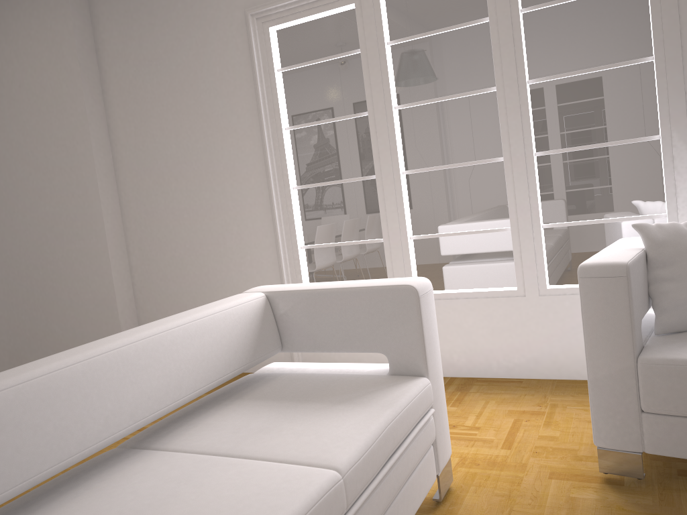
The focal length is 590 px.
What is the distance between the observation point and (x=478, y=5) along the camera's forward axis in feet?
11.2

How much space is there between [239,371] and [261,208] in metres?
2.13

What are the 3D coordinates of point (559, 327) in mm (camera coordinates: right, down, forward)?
(1229, 471, 3390)

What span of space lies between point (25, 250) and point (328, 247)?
109 inches

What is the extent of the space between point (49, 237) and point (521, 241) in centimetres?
372

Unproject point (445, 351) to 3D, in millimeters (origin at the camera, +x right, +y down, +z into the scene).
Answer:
(633, 665, 3706)

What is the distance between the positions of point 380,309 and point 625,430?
101 cm

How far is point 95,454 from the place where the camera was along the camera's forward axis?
3181 mm

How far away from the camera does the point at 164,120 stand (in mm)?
4435

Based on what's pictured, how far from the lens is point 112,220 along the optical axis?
4.66 metres

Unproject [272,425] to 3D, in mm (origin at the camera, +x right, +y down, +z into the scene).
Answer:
(-220, 555, 1830)

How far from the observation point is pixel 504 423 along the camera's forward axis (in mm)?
2913

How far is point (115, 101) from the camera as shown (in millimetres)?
4621

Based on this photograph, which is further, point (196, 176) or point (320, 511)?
point (196, 176)

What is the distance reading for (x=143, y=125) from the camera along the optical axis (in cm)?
453

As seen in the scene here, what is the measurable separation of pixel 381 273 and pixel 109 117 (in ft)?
8.27

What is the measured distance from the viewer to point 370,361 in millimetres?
3944

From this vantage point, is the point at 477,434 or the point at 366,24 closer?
the point at 477,434

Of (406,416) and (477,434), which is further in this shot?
(477,434)

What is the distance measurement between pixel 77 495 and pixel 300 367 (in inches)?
44.7

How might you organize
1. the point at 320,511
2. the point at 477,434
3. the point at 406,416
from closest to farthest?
the point at 320,511, the point at 406,416, the point at 477,434

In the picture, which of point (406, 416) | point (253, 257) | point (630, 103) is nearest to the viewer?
point (406, 416)

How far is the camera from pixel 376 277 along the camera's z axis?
3898mm
